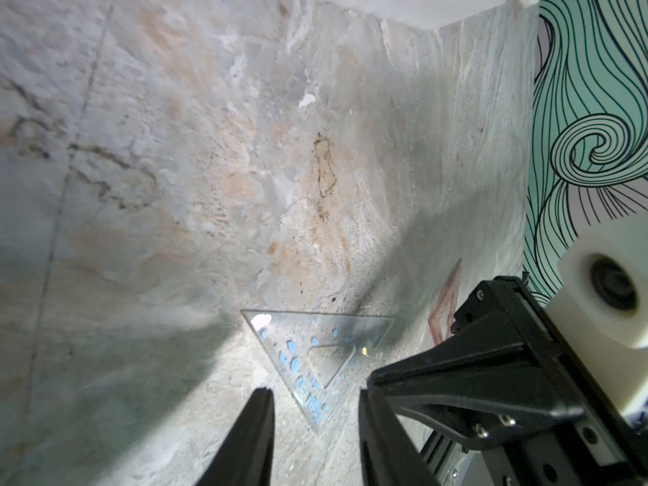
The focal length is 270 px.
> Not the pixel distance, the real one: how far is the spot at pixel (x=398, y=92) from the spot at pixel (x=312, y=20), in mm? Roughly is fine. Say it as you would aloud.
Seventy-eight millimetres.
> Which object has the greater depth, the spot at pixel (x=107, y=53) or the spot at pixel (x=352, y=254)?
The spot at pixel (x=352, y=254).
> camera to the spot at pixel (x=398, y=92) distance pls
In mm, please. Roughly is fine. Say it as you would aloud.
One hundred eighty-two millimetres.
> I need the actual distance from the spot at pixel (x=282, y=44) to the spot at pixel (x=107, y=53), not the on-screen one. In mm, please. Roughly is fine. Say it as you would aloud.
Sixty-five millimetres.
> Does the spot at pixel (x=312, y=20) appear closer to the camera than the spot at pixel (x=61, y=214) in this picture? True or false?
False.
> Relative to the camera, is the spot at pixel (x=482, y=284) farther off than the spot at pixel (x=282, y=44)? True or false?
True.
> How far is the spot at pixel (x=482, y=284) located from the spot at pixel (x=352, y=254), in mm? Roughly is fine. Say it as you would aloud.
Eighty-seven millimetres.
